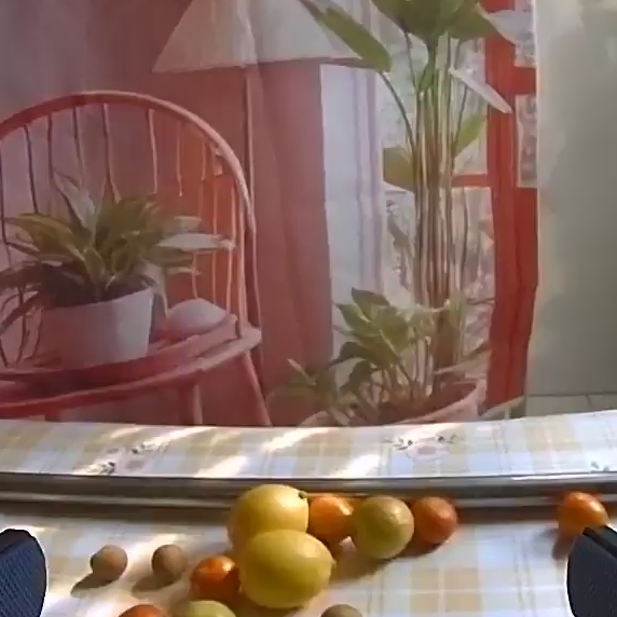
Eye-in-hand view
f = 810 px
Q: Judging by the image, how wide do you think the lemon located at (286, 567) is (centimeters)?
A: 6.2 centimeters
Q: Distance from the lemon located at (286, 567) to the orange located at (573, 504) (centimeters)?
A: 22.0 centimeters
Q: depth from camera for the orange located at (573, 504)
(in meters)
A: 0.571 meters
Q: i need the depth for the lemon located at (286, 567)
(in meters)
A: 0.518 meters
